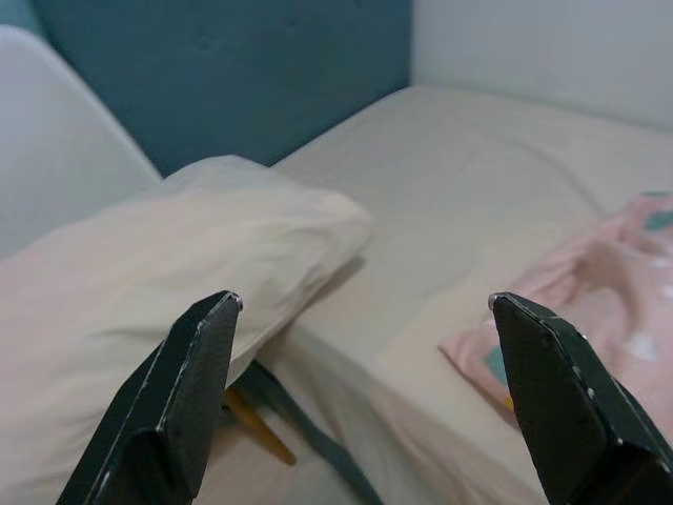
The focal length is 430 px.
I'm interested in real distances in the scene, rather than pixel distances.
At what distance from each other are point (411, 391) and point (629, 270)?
255 millimetres

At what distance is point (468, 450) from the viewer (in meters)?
0.44

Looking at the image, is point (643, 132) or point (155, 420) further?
point (643, 132)

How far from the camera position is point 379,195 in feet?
2.55

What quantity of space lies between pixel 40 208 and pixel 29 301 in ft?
0.76

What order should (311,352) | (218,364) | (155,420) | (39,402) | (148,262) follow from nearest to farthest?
1. (155,420)
2. (218,364)
3. (39,402)
4. (148,262)
5. (311,352)

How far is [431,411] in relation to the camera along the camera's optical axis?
46.9 centimetres

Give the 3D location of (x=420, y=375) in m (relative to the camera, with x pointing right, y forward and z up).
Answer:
(0.094, 0.500, -0.141)

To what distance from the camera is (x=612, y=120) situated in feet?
2.89

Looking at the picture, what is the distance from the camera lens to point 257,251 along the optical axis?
485 mm

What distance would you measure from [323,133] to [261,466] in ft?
2.29

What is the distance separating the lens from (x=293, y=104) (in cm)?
86.4

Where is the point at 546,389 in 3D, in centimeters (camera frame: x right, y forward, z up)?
(4.1, 8.5, -2.7)

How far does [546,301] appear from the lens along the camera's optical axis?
1.656 feet

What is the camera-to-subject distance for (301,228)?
518 mm

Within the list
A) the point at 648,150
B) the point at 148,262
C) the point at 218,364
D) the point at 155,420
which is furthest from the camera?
the point at 648,150

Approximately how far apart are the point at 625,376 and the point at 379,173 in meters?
0.55

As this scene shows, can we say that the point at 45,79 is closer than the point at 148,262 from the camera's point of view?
No

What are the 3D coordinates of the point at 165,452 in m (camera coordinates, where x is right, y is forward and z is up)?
(-0.028, 0.069, -0.032)

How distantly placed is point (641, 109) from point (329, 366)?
2.694ft

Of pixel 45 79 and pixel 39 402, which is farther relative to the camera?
pixel 45 79

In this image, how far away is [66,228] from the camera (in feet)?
1.64

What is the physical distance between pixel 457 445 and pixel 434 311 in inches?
6.65
